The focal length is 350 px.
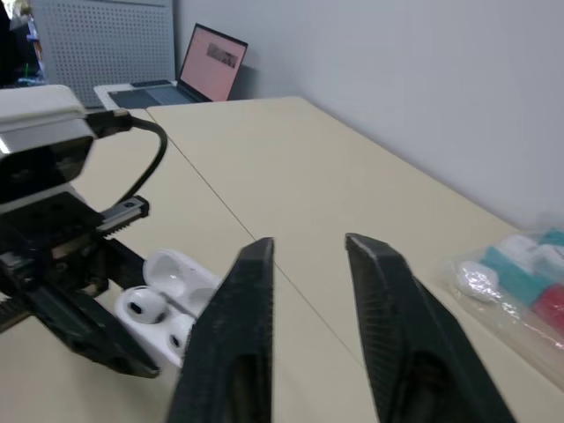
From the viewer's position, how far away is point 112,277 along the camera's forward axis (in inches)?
7.66

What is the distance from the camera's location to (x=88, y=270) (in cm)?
19.3

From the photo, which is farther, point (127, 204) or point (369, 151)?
point (369, 151)

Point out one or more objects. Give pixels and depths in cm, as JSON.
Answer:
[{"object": "case", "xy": [172, 303], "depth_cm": 15.1}]

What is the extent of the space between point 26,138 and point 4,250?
0.065 metres

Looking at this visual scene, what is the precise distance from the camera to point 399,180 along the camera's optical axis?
601mm

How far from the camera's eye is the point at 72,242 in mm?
171

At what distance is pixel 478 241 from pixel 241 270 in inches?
20.03

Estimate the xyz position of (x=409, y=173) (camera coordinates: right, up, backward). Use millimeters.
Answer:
(231, 76, -628)

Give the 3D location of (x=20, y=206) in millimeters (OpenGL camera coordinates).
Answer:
(-129, 4, -166)

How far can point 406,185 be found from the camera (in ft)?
1.941

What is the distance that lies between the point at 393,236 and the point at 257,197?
19.5 cm

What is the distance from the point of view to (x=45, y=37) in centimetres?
112.4

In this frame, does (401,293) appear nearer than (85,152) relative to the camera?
Yes

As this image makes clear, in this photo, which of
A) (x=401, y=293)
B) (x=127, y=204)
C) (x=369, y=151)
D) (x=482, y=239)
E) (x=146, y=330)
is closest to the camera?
(x=401, y=293)

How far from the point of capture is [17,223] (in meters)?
0.160

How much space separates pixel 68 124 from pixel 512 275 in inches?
18.56

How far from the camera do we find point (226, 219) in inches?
17.32
